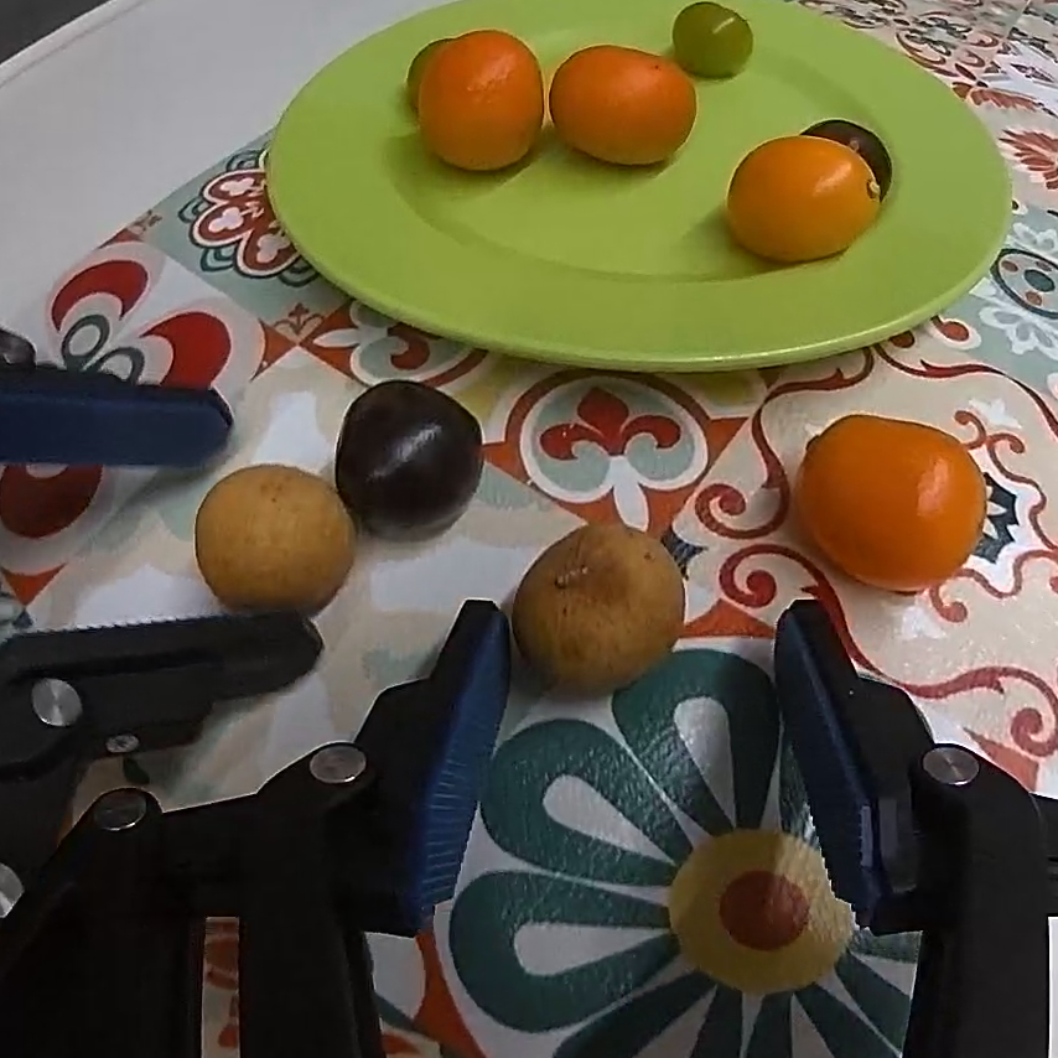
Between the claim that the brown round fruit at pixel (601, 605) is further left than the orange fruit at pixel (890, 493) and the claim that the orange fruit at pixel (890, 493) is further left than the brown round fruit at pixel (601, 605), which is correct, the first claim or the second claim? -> the first claim
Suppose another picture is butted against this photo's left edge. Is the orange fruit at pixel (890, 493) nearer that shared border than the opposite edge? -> no
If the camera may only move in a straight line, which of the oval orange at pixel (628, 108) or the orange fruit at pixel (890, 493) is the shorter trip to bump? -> the orange fruit
